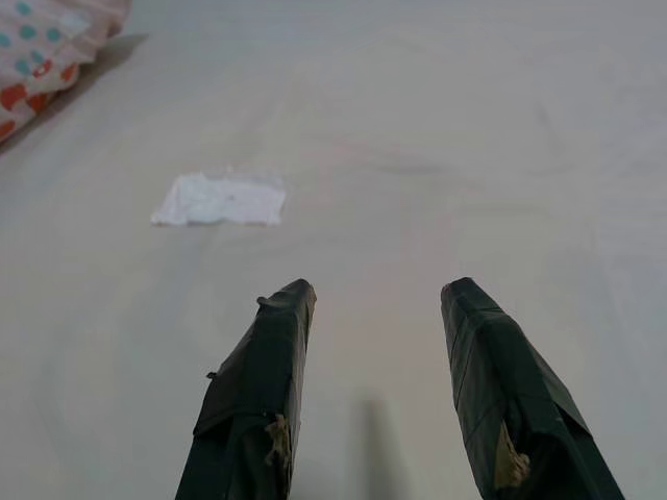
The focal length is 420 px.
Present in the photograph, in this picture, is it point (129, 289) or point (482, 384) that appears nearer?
point (482, 384)

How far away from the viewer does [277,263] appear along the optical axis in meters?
0.269

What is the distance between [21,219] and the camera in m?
0.324

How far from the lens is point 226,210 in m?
0.310

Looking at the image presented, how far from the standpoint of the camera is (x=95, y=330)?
0.241 metres

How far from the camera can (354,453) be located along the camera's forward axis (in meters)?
0.184

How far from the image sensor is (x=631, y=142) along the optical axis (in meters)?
0.338

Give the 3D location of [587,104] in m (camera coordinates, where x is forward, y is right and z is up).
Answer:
(0.388, 0.232, 0.127)

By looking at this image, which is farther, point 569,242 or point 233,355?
point 569,242

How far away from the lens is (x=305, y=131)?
384mm

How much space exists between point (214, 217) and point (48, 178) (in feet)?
0.564

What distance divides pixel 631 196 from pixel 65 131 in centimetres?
49.5

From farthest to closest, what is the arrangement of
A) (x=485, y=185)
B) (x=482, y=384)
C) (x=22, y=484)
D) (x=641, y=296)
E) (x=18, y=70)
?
(x=18, y=70), (x=485, y=185), (x=641, y=296), (x=22, y=484), (x=482, y=384)

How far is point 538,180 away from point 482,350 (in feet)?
0.894

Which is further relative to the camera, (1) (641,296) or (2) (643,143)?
(2) (643,143)

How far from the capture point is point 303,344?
0.294 ft

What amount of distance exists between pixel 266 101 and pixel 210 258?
22.2 cm

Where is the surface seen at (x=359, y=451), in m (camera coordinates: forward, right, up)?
(0.184, 0.011, -0.091)

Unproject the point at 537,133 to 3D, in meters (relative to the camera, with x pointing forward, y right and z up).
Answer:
(0.356, 0.171, 0.092)

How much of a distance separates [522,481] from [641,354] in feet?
0.620

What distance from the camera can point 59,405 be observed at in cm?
21.0

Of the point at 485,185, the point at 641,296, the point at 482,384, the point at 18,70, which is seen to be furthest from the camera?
the point at 18,70

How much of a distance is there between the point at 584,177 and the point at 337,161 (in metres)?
0.185
